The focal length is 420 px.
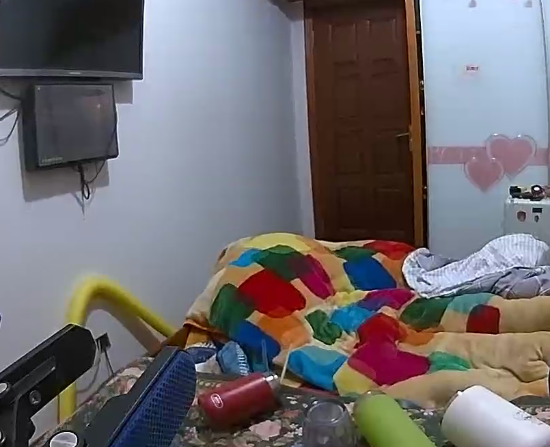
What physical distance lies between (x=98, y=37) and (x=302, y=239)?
1.107 meters

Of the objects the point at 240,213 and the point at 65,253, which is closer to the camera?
the point at 65,253

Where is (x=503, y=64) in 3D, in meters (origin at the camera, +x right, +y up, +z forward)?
(1.196, 0.888, 1.937)

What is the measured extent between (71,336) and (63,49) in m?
1.501

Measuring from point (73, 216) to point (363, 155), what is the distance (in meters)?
2.150

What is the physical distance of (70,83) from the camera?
1.352m

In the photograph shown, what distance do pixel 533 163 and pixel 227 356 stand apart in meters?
1.922

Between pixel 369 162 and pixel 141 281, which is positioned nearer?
pixel 141 281

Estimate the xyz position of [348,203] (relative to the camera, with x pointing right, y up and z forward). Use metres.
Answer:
(0.556, 0.153, 3.168)

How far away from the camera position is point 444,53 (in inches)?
82.17

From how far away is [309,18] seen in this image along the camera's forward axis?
3.030 meters

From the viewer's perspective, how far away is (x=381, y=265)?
129.4 centimetres

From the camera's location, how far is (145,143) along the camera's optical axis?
1.835m

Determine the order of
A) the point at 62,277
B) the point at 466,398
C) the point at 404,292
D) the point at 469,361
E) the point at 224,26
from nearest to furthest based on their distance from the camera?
the point at 466,398 < the point at 469,361 < the point at 404,292 < the point at 62,277 < the point at 224,26

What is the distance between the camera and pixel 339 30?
2.941m

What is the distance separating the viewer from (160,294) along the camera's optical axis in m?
1.926

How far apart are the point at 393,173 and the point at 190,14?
1.777 meters

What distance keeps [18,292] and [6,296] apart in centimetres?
5.4

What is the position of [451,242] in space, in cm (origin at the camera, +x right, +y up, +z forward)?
(100.6, -11.1, 227.6)

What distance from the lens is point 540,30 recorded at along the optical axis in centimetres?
178.6

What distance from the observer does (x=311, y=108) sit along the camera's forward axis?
3159mm

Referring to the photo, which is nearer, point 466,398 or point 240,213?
point 466,398

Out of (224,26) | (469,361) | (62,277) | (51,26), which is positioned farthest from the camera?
(224,26)
